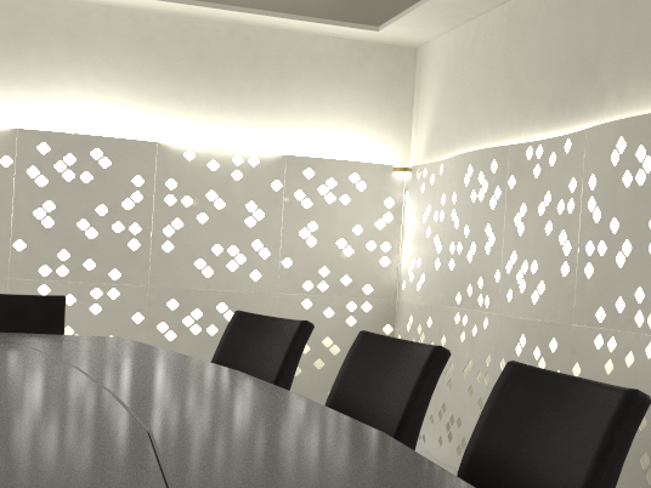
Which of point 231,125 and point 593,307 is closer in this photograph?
point 593,307

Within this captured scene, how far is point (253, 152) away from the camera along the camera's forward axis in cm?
507

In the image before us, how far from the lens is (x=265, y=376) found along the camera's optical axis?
9.28 ft

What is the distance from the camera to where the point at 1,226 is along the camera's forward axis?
4.77m

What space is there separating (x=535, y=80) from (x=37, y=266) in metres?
2.30

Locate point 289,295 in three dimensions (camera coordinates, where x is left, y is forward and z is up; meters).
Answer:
(0.17, 5.10, -0.24)

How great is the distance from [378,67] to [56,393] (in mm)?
3782

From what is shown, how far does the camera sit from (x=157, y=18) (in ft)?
16.7

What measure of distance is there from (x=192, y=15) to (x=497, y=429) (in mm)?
3697

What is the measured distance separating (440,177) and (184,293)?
1.28 meters

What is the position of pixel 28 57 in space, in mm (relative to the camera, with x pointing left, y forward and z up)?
(1318, 4937, 828)

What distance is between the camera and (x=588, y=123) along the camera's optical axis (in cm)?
366

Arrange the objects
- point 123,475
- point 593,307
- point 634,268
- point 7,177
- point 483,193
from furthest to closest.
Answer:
1. point 7,177
2. point 483,193
3. point 593,307
4. point 634,268
5. point 123,475

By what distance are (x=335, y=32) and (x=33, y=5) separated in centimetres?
137

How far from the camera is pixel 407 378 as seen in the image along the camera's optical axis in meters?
2.18

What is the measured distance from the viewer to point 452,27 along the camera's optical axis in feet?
16.1

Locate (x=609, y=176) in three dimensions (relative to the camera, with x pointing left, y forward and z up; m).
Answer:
(-0.89, 3.34, 0.21)

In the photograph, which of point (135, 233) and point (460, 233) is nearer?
point (460, 233)

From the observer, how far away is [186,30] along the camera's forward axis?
5.12m

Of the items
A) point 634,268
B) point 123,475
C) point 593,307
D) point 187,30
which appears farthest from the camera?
point 187,30

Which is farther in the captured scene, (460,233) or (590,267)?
(460,233)

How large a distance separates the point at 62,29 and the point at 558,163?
2442 mm

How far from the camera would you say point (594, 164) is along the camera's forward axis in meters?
3.44
